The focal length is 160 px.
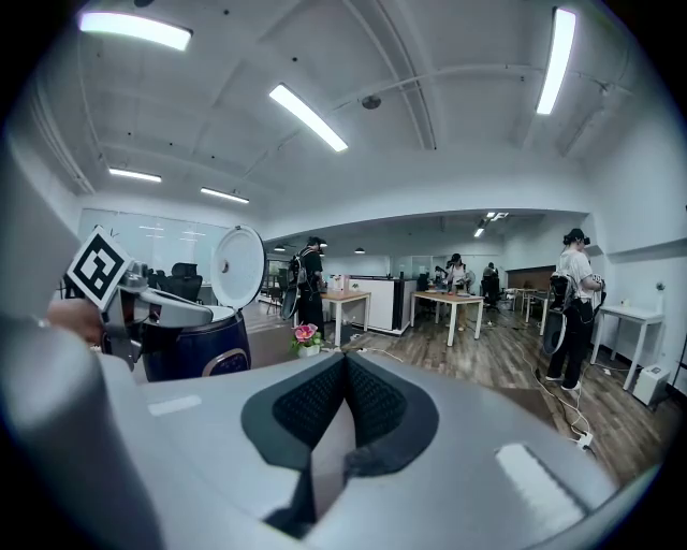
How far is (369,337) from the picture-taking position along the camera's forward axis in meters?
2.615

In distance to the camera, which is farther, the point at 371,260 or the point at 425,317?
the point at 371,260

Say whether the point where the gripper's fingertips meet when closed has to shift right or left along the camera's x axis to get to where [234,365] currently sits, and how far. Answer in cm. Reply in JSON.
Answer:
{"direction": "left", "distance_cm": 24.4}

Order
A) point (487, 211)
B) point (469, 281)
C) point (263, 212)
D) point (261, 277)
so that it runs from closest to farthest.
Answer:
1. point (261, 277)
2. point (487, 211)
3. point (469, 281)
4. point (263, 212)

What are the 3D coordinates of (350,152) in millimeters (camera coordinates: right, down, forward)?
(83, -2500, 2890)

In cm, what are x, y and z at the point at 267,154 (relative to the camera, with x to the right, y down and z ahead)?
(-172.9, -262.1, 289.2)

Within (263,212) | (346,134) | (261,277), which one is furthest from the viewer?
(263,212)

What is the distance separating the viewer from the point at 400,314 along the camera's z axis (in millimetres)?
2715

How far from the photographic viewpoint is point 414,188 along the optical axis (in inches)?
99.45

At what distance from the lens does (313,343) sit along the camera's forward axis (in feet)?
1.790

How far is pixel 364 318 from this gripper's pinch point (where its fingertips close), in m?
2.961

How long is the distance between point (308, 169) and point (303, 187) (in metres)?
0.556

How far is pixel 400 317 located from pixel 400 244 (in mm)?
3498

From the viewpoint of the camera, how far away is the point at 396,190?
2.707m

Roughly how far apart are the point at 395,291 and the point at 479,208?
6.268 ft

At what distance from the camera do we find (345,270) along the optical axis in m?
6.561

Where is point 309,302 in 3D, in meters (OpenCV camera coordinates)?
(-0.441, 0.350, 1.904)

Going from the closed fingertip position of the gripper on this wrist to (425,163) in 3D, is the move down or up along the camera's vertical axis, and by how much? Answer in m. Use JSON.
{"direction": "up", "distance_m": 1.995}

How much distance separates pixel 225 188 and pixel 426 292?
20.447 feet

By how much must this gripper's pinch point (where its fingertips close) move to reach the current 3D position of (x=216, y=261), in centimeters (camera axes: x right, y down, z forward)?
(-45.4, -9.5, 37.8)

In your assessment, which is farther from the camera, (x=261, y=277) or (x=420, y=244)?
(x=420, y=244)

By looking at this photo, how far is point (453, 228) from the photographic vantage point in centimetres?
462.1

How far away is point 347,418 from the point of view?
30.6 centimetres

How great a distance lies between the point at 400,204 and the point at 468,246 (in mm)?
3388

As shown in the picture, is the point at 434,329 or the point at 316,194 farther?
the point at 316,194

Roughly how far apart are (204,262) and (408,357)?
5.445 m

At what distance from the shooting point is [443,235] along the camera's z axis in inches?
188.81
